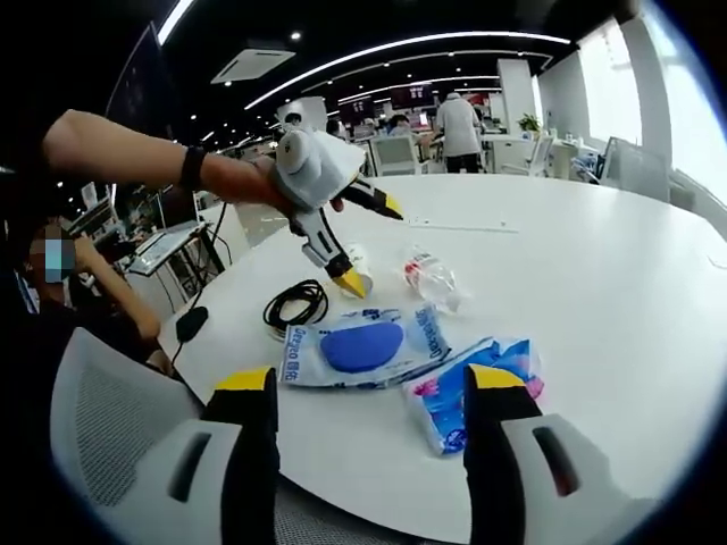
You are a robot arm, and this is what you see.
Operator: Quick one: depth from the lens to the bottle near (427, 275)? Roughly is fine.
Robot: Roughly 34 centimetres from the viewpoint.
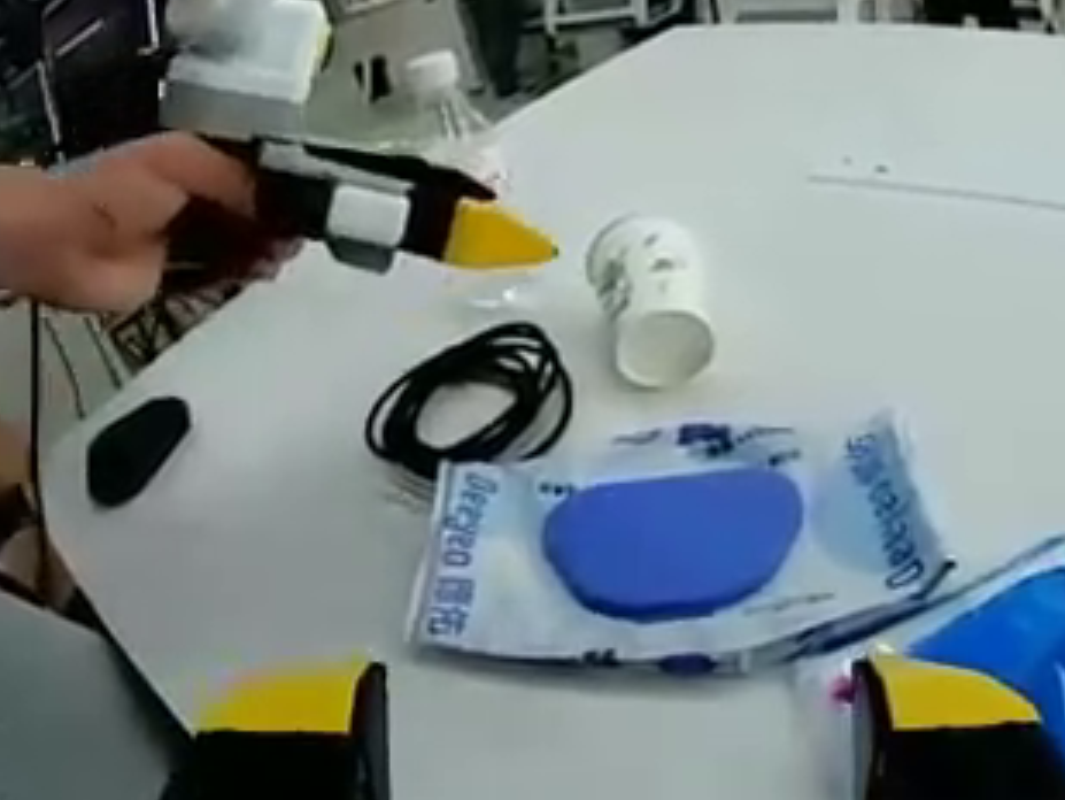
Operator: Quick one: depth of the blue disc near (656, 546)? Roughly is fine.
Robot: Roughly 29 centimetres from the viewpoint.
